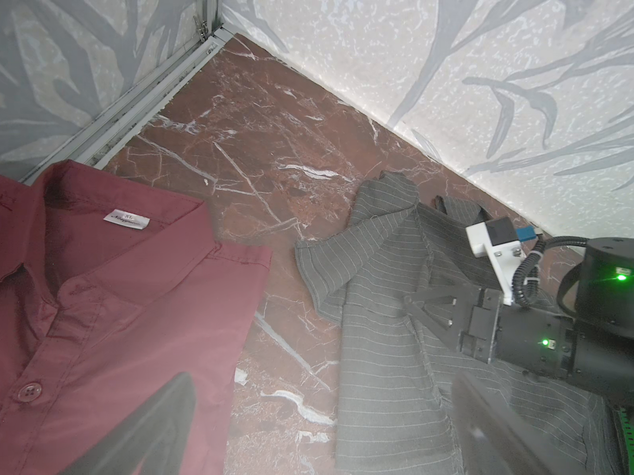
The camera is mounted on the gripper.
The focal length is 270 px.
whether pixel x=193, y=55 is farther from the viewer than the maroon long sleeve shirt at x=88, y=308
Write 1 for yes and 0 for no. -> 1
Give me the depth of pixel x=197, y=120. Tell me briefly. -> Somewhere near 14.8 in.
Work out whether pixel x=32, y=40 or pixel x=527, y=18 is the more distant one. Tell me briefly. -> That's pixel x=527, y=18.
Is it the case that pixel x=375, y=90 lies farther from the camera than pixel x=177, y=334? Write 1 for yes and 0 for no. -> 1
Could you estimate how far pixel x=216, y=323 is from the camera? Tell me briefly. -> 9.9 in.
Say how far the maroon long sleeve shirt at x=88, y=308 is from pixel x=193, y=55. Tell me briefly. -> Around 15.6 in.
